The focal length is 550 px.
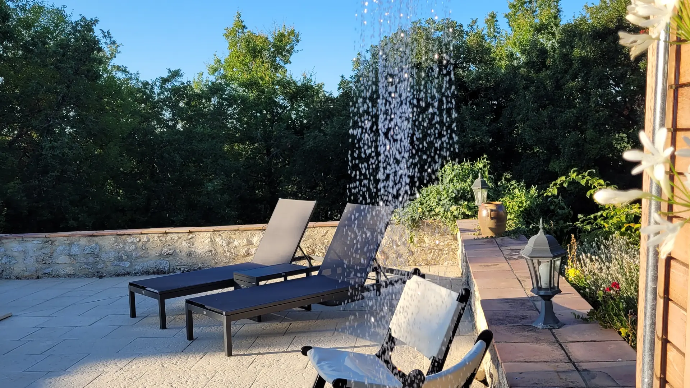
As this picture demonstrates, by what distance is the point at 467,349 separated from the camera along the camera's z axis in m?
3.71

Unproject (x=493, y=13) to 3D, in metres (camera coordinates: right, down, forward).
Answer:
(5.82, -7.09, 21.64)

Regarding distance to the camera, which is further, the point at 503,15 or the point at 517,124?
the point at 503,15

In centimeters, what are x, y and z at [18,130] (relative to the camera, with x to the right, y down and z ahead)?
(-706, -138, 1195)

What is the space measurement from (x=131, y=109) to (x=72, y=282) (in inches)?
348

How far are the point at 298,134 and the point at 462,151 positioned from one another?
438 centimetres

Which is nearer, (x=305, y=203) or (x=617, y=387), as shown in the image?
(x=617, y=387)

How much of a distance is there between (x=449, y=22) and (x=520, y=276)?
11.9 metres

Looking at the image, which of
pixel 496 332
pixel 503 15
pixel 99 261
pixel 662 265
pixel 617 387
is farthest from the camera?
pixel 503 15

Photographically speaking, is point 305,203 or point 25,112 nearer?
point 305,203

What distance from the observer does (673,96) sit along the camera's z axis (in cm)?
129

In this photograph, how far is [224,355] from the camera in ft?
12.1

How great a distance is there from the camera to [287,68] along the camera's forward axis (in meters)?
20.8

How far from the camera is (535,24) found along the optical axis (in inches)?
728

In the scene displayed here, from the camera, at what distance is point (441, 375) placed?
214 centimetres

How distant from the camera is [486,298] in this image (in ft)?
11.3

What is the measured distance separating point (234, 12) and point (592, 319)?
67.7 feet

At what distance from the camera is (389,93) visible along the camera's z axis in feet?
44.4

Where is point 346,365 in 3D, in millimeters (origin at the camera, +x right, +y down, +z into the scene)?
(8, 801, 2574)

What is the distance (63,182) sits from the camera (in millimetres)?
11875

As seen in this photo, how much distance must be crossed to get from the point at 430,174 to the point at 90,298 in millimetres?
8253

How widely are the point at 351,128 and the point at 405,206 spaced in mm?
6637

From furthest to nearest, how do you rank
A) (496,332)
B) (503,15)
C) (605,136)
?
(503,15), (605,136), (496,332)
